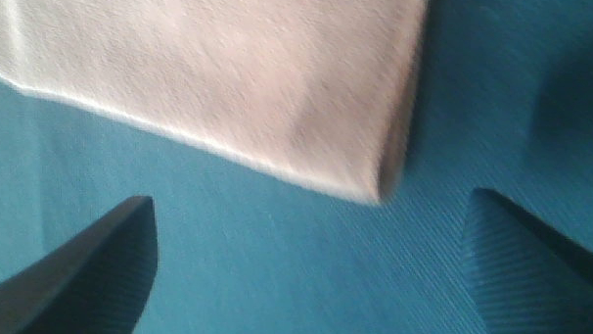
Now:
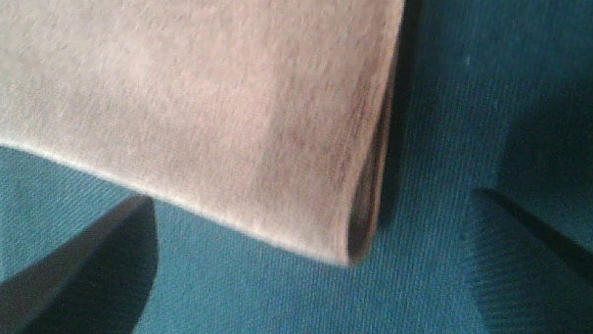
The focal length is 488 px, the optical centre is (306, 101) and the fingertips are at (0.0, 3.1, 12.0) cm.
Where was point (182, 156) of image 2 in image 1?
[217, 103]
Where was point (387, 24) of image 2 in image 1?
out of view
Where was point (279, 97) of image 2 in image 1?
[311, 47]
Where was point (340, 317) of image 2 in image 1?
[365, 255]
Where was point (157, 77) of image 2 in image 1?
[191, 29]
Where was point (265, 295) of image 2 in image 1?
[293, 235]
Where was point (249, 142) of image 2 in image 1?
[282, 90]
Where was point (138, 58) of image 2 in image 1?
[172, 9]
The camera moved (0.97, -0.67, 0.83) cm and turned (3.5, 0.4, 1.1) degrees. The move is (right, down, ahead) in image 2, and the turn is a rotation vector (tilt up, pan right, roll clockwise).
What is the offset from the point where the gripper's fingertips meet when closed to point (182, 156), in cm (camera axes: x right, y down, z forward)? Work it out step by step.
Match in image 1: (217, 103)
Lens distortion: small
Without the rotation = (217, 103) rotated by (-3.5, -0.4, -1.1) degrees = (214, 135)
Disparity in x = 214 - 182 = 32 px
Pixels from centre = 214 - 306 = -92 px
Depth = (focal length * move right - pixels from centre * move ahead) / disparity = (488 * 0.97 - (-92) * 0.83) / 32 = (473.36 - (-76.36)) / 32 = 549.72 / 32 = 17.2 cm
Right of the camera = (x - centre x) * depth / focal length = (182 - 306) * 17.2 / 488 = -4.4 cm
Down from the camera = (y - centre y) * depth / focal length = (156 - 101) * 17.2 / 488 = 1.9 cm
Offset = (right, down, depth) - fingertips = (-4.4, 1.9, 17.2) - (0.0, 3.1, 12.0) = (-4.4, -1.2, 5.2) cm
If I closed now, would that point be between the fingertips? no
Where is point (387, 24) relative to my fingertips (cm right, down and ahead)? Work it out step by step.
Match in image 1: out of view, so can't triangulate
Depth by eye ≈ 13.6 cm
Right of the camera = (x - centre x) * depth / focal length = (387 - 306) * 13.6 / 488 = 2.3 cm
Down from the camera = (y - centre y) * depth / focal length = (24 - 101) * 13.6 / 488 = -2.1 cm
Offset = (right, down, depth) - fingertips = (2.3, -2.1, 13.6) - (0.0, 3.1, 12.0) = (2.3, -5.2, 1.6) cm
If I closed now, would that point be between the fingertips? no
